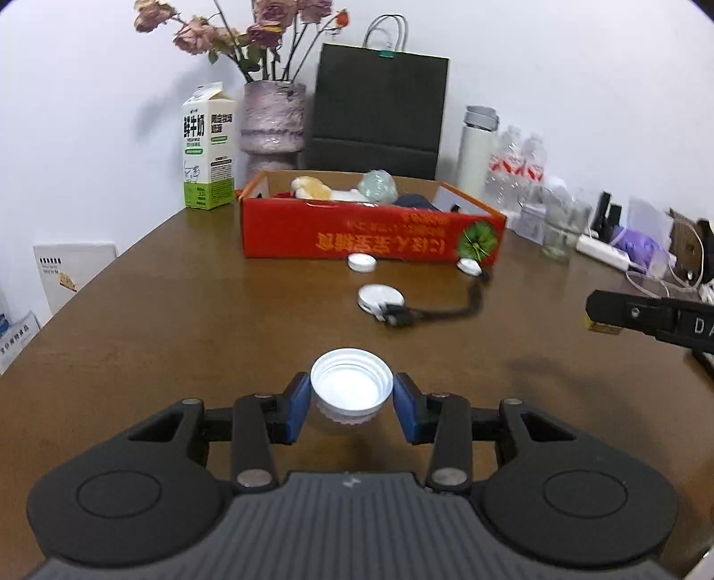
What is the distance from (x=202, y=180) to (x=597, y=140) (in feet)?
3.241

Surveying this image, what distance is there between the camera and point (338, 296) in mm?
319

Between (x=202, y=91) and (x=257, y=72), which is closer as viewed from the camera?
(x=202, y=91)

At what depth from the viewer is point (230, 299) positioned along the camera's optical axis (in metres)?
0.296

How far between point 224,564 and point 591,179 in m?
1.050

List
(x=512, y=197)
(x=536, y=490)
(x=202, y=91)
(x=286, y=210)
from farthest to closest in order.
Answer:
(x=512, y=197) > (x=202, y=91) > (x=286, y=210) > (x=536, y=490)

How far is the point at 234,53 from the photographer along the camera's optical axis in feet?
1.532

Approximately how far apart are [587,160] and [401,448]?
0.939 metres

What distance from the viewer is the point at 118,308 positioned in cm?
26.2

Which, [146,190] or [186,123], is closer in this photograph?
[186,123]

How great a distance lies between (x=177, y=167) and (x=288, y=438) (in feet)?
2.676

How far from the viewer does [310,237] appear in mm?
370

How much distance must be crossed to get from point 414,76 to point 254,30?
30.9cm

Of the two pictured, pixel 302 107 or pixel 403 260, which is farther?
pixel 302 107

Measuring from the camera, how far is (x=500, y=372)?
240 millimetres

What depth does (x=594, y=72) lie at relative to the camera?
565 mm

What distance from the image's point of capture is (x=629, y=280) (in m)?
0.468

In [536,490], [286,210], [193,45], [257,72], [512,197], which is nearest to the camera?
[536,490]

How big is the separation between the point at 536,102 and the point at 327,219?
685 millimetres

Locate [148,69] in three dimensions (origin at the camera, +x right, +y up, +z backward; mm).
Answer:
(-508, 567, -559)

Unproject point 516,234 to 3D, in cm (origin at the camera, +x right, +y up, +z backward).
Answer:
(32.9, 13.0, -60.9)

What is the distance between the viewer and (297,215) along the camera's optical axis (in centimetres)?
35.4

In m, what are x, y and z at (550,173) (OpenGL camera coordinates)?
(0.517, 0.329, -0.722)
